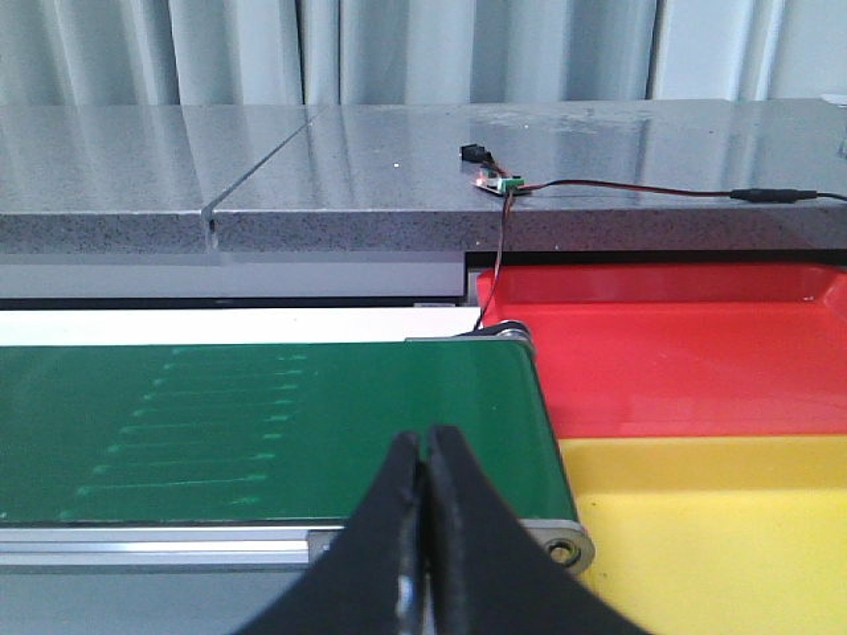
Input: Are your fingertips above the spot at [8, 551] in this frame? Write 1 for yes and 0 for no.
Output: 1
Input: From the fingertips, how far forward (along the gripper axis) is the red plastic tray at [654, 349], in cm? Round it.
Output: 38
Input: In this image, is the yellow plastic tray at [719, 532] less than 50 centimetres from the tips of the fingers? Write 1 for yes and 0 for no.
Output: 1
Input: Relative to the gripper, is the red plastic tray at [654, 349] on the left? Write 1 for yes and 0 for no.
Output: 0
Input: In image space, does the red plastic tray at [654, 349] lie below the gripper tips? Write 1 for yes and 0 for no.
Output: 0
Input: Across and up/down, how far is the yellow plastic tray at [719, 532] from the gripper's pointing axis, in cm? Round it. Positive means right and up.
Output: 15, -16
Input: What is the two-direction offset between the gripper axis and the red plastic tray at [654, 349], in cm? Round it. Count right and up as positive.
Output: 18, -15
